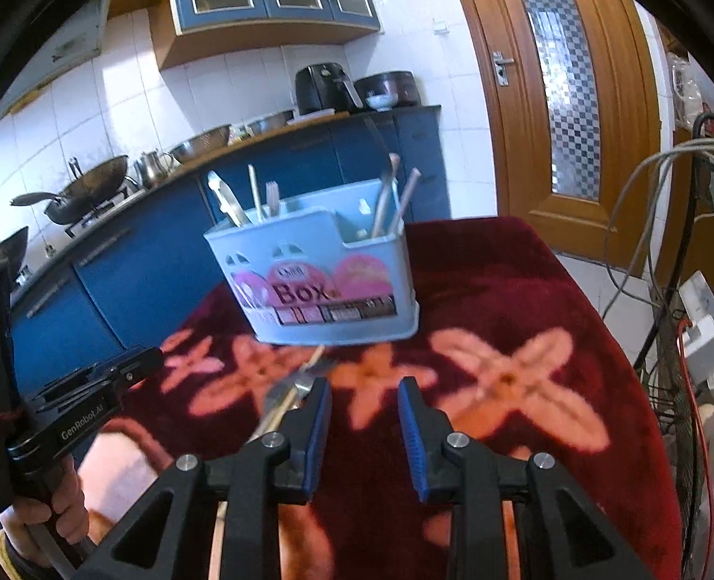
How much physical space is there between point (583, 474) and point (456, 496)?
141 millimetres

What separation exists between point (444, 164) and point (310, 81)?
0.847m

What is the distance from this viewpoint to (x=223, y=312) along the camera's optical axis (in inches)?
16.38

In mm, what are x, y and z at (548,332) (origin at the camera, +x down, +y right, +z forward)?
(37, 185, 236)

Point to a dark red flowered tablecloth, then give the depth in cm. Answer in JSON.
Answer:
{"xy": [529, 315], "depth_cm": 26.3}

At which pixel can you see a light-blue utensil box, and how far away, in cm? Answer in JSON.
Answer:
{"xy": [315, 276], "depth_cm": 25.5}

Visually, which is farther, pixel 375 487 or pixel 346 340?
pixel 346 340

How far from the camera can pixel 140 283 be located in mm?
570

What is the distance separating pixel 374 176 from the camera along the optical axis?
110.1 centimetres

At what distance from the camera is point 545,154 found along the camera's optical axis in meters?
1.077

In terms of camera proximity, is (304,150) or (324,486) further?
(304,150)

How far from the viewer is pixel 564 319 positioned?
9.57 inches

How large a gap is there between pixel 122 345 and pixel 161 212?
0.345 meters

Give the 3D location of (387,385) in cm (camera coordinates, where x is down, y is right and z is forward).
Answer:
(7.8, 2.5, 23.1)

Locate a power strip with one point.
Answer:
(705,324)

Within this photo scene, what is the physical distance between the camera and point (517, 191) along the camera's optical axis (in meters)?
1.293

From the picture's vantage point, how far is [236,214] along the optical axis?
11.95 inches

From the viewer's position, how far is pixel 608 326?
83.3cm

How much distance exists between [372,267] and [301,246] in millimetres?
63

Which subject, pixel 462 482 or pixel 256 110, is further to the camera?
pixel 256 110
